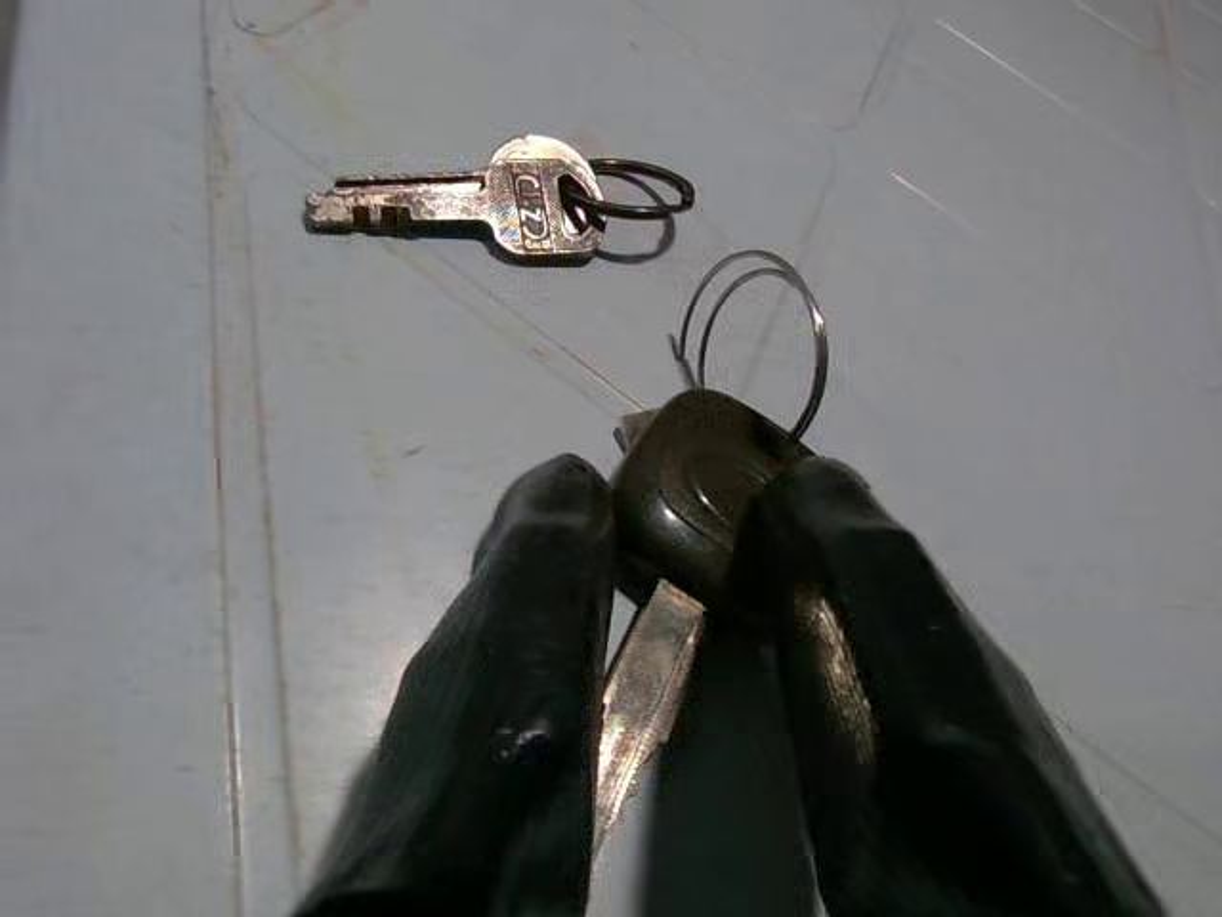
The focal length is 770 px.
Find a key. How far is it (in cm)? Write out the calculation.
Position in the image: (516, 199)
Edge pixels: (308, 197), (600, 197)
Size in pixels = 600 - 308 = 292 px
Actual size ≈ 4.9 cm
Depth = focal length * actual size / size in pixels = 770 * 4.9 / 292 = 12.9 cm
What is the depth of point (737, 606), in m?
0.10
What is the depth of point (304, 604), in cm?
9.4
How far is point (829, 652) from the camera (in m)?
0.07
